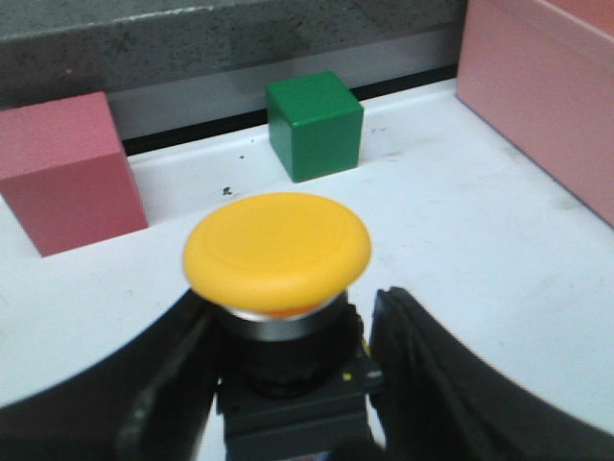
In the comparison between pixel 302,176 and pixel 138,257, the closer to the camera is pixel 138,257.
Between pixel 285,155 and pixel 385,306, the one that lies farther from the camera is pixel 285,155.
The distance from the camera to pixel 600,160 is 11 in.
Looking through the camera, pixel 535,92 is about 12 in away.
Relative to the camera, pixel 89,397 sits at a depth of 3 in.
